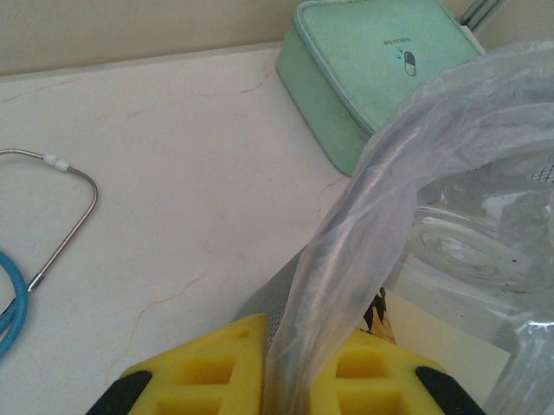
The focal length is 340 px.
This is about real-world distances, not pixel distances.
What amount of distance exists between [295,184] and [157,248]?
17.7 cm

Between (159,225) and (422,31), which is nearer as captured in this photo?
(159,225)

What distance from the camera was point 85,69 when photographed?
406mm

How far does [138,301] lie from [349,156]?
284 mm

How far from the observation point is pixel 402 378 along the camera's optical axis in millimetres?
60

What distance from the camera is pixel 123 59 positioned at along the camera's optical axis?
1.451 ft

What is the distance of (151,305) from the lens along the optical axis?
325 millimetres

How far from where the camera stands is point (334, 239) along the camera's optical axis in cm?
7.8

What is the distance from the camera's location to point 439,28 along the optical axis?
47.9cm

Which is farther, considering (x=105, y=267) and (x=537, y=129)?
(x=105, y=267)

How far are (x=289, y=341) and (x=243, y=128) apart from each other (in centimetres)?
38.9

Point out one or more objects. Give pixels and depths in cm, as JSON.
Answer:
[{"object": "mint green case", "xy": [381, 65], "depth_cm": 41.8}, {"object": "table", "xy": [173, 156], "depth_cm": 39.2}, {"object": "stethoscope", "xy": [12, 317], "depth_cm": 29.0}]

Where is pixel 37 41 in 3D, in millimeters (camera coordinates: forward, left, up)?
(374, 266, 184)

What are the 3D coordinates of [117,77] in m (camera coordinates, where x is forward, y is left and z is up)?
(0.411, 0.195, 0.158)

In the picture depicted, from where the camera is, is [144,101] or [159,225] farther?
[144,101]

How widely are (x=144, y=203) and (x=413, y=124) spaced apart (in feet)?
1.055

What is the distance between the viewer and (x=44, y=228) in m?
0.326

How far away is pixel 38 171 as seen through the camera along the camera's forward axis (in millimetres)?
344
